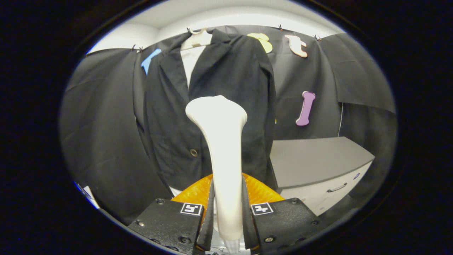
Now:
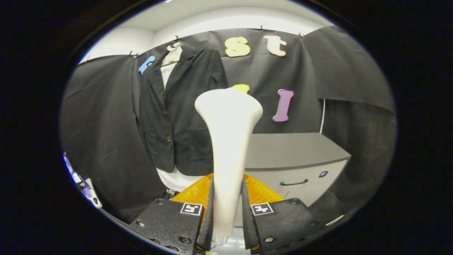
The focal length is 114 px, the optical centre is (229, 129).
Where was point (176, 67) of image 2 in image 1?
[207, 50]
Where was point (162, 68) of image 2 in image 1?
[182, 52]
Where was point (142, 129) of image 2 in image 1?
[148, 137]
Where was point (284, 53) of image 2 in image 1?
[305, 54]
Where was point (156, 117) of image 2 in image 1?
[172, 120]
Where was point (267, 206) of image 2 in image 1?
on the gripper
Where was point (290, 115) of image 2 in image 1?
[310, 119]
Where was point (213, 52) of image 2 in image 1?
[254, 40]
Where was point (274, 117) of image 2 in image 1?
[297, 121]
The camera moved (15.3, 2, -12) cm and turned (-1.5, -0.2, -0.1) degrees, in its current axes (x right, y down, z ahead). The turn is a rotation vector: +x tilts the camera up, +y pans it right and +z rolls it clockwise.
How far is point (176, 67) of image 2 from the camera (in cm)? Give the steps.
Match in image 1: (207, 50)
Lens distortion: too large to triangulate
Estimated depth ≈ 35.3 cm
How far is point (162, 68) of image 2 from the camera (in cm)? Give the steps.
Match in image 1: (182, 52)
Lens distortion: too large to triangulate
Estimated depth ≈ 36.8 cm
